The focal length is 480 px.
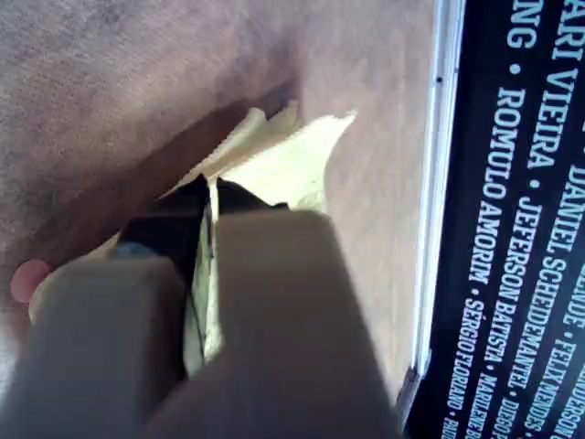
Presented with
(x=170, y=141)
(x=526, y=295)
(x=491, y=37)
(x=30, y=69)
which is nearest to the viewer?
(x=30, y=69)

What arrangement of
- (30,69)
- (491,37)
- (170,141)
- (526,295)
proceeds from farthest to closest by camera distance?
(526,295), (491,37), (170,141), (30,69)

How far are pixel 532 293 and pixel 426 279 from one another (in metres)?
0.157

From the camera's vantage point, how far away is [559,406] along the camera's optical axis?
2.605 ft

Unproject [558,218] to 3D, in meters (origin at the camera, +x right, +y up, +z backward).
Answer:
(0.349, 0.011, -0.586)

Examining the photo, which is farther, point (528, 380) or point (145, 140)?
point (528, 380)

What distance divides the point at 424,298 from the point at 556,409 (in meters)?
0.345

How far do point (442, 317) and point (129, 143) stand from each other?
753 mm

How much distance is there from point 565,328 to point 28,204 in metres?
0.760

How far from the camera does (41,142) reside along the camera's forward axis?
117mm

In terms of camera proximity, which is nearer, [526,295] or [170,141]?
[170,141]

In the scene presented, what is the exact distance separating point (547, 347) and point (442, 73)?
489 millimetres

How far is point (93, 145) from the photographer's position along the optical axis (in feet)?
0.429

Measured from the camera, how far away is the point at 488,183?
0.604 m

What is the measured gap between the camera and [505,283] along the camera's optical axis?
2.261 feet

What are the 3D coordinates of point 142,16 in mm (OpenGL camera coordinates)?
(-37, 59, -135)

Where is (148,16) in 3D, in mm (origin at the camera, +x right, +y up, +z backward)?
(-36, 60, -137)

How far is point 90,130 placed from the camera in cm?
12.8

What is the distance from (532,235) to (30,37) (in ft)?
2.115

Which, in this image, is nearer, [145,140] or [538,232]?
[145,140]

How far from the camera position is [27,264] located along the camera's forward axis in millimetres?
122

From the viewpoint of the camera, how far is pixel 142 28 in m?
0.136

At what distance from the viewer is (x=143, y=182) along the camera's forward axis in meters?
0.152
